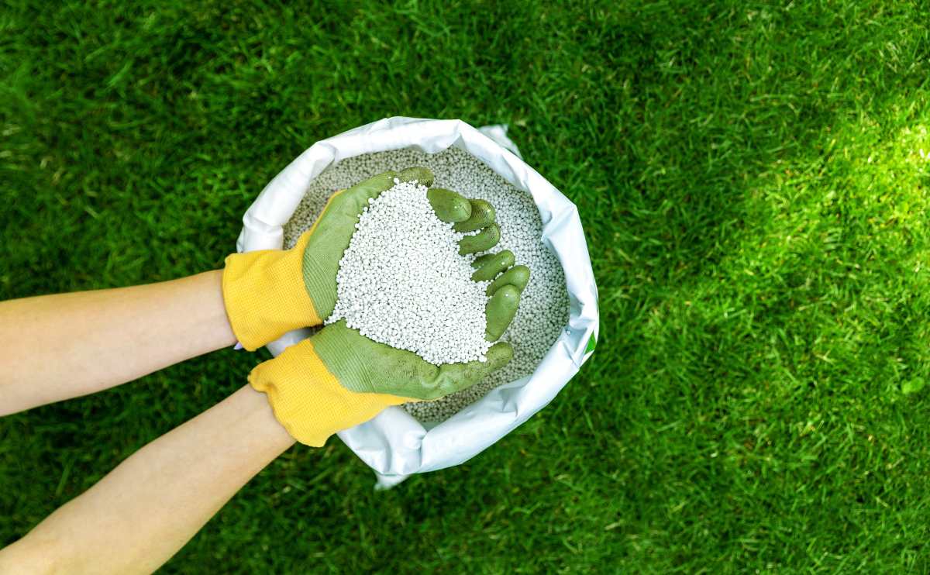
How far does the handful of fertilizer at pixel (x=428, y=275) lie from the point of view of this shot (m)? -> 0.683 metres
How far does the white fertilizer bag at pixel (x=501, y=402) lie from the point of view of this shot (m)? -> 0.695 metres
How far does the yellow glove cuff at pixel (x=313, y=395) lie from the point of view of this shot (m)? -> 0.653 metres
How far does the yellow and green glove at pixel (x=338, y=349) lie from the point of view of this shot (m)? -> 0.661 metres
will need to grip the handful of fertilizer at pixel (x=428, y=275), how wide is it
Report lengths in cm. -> 13.6 centimetres
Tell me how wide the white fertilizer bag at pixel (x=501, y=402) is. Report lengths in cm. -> 27.8 centimetres
